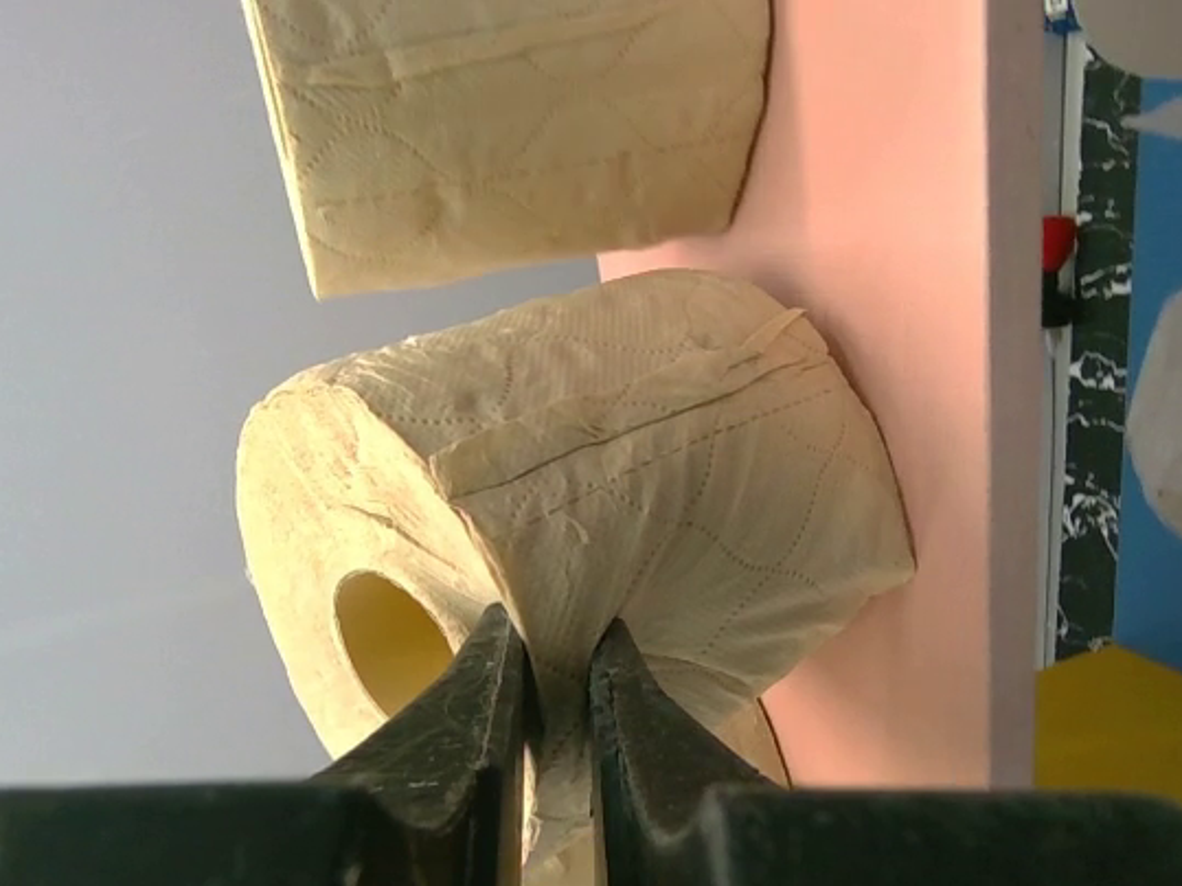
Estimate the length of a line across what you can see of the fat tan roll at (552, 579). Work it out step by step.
Physical span ≈ 14.3 cm
Edge pixels: (335, 753), (830, 358)
Apparent span = √((830 − 335)² + (753 − 358)²) = 633 px
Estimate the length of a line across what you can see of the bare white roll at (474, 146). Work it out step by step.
Physical span ≈ 10.6 cm
Edge pixels: (277, 146), (751, 146)
Apparent span = 751 − 277 = 474 px
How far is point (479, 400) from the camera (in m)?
0.140
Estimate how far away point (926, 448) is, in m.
0.171
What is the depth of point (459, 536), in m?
0.128
